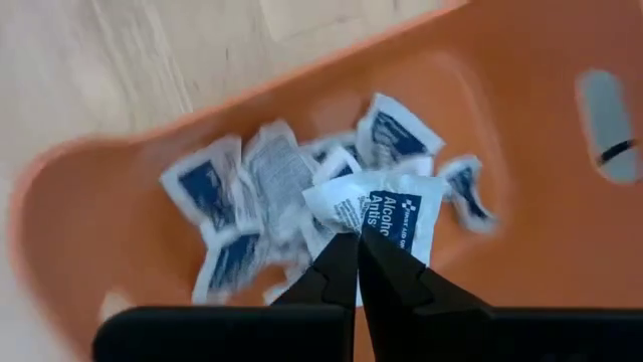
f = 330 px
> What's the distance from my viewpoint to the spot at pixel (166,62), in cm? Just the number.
15.3
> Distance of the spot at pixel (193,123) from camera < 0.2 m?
yes
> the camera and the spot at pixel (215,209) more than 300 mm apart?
no
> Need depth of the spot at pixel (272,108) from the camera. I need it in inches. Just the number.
6.0
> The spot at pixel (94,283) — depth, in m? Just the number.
0.108
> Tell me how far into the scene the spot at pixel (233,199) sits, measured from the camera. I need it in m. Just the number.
0.156
